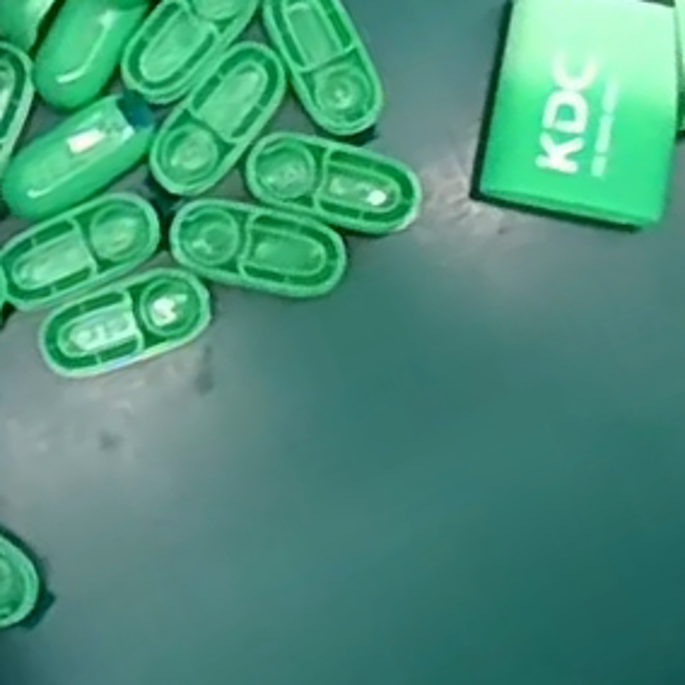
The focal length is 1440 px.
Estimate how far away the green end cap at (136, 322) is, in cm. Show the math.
Edges: (42, 356), (210, 291)
Physical span ≈ 3.6 cm
Span in the image = √((210 − 42)² + (356 − 291)²) = 180 px
Distance = focal length × physical span ÷ span in the image = 1440 × 3.6 ÷ 180 = 28.8 cm
